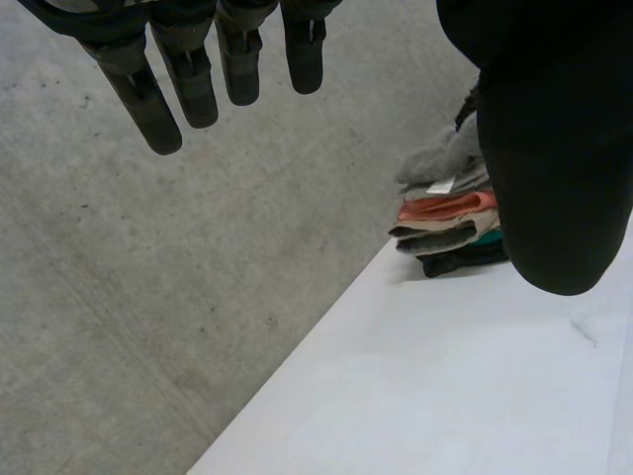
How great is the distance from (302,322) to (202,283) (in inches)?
8.76

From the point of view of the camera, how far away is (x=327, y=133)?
0.95m

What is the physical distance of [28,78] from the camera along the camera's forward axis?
1.931 ft

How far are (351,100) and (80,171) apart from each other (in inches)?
26.69

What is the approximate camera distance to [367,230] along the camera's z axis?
96.3 centimetres

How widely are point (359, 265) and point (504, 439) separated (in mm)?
603

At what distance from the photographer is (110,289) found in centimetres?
59.7

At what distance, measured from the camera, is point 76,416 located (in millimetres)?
539

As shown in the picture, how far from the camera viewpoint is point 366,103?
3.474 feet

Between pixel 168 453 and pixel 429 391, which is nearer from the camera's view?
pixel 429 391

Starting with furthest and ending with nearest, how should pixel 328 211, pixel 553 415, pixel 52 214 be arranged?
pixel 328 211 > pixel 52 214 > pixel 553 415

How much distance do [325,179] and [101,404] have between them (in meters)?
0.62

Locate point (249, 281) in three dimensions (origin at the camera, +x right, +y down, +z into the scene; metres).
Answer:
(-0.129, 0.078, 0.742)

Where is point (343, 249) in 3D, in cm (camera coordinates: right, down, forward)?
(6.1, 2.1, 90.2)

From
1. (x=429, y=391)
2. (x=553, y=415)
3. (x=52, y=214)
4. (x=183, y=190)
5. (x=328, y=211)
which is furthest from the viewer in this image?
(x=328, y=211)

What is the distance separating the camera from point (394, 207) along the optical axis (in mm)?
1040

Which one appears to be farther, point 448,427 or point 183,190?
point 183,190

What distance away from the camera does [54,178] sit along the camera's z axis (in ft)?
1.91

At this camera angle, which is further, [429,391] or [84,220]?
[84,220]

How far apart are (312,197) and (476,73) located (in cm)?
103.3

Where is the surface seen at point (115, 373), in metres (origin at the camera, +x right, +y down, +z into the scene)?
(-0.303, 0.199, 0.577)

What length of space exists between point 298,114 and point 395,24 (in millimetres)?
586

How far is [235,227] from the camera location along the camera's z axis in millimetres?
748
